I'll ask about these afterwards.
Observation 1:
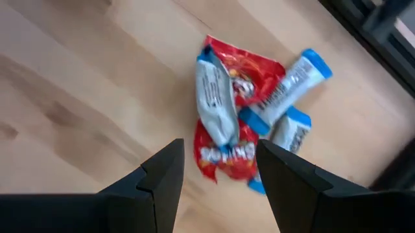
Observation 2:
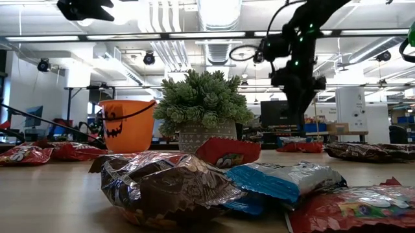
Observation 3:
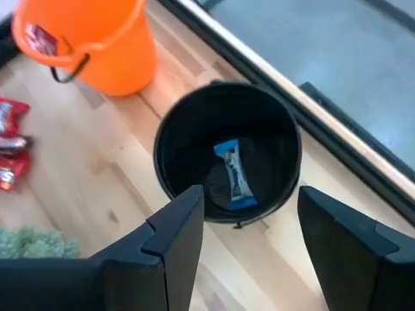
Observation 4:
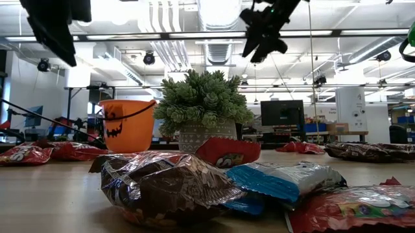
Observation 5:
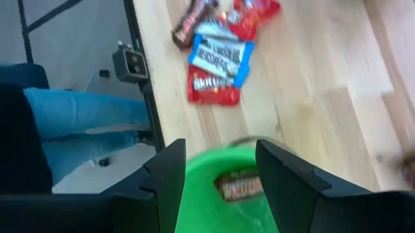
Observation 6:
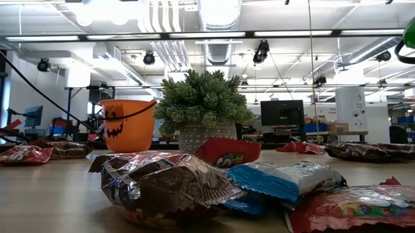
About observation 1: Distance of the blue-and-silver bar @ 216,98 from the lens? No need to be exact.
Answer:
around 176 millimetres
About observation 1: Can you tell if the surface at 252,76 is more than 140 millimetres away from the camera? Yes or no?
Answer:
yes
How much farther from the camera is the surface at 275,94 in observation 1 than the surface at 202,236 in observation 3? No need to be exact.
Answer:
93 millimetres
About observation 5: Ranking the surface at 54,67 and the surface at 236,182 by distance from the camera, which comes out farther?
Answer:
the surface at 54,67
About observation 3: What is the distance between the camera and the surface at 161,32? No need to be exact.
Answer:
around 492 millimetres
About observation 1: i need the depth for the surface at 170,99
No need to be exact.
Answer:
around 202 millimetres
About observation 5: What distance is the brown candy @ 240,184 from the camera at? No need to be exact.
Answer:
around 260 millimetres
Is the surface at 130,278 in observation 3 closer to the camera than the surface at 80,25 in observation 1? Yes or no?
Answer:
yes
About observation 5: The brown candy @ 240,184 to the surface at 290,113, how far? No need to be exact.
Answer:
around 116 millimetres
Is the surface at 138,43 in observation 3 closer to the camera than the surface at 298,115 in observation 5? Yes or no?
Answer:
no
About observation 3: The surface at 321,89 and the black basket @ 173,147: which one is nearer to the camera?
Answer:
the black basket @ 173,147
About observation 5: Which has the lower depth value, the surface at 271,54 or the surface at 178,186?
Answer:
the surface at 178,186
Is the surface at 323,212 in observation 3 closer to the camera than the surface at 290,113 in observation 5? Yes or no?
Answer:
yes
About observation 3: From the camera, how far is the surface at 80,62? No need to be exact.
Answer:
around 325 millimetres
